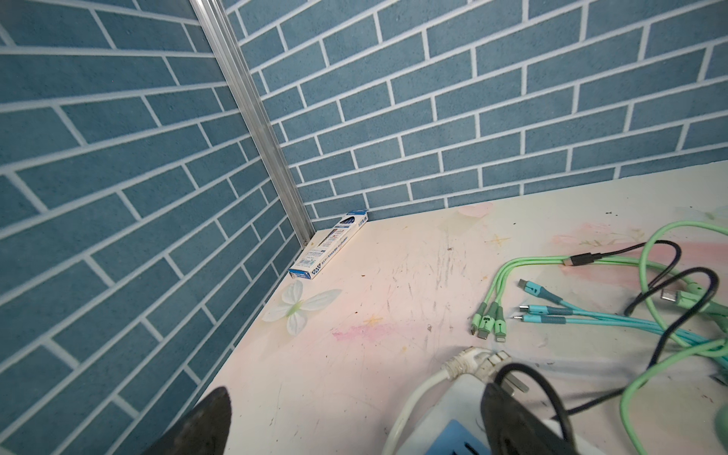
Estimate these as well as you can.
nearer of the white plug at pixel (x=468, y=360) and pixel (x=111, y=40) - The white plug at pixel (x=468, y=360).
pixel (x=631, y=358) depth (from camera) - 19 centimeters.
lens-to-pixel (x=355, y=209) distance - 55 centimeters.
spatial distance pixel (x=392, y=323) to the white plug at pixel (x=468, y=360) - 9 centimeters.
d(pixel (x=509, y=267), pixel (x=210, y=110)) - 49 centimeters.
